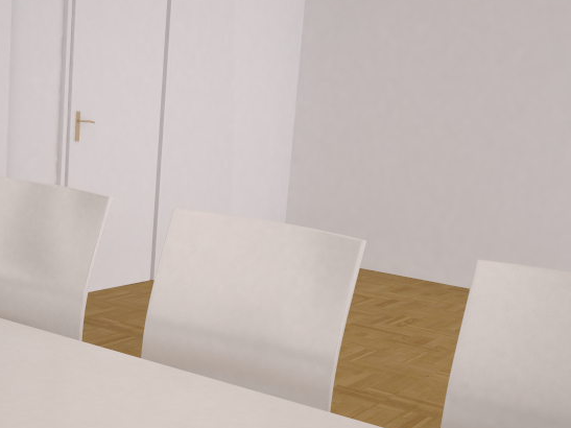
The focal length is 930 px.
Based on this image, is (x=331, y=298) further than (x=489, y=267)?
Yes

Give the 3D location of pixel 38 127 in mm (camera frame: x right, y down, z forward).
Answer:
(-1274, -443, 4746)

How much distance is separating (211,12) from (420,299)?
2.23 meters

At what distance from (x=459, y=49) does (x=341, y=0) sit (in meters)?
0.96

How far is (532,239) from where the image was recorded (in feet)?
20.0

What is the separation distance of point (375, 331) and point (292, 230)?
3057 mm

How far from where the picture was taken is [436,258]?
6.44m

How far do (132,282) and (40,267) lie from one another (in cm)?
332

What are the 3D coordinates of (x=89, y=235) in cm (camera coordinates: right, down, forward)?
(-46, 5, 216)

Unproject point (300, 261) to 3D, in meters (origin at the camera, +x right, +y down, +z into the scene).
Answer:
(0.03, 0.10, 1.91)

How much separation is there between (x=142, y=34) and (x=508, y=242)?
2725 millimetres

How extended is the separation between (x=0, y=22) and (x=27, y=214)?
2.22 meters

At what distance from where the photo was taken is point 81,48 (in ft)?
16.1

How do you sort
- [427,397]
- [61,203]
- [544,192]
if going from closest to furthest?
1. [61,203]
2. [427,397]
3. [544,192]

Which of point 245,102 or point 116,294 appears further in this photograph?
point 245,102

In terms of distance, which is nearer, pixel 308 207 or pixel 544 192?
pixel 544 192

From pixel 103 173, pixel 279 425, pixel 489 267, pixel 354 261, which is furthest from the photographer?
pixel 103 173

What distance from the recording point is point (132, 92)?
530cm

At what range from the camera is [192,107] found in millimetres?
5850

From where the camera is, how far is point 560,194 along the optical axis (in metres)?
5.98

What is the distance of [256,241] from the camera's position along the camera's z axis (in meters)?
1.98

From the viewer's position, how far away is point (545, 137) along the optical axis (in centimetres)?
601

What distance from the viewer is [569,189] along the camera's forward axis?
234 inches
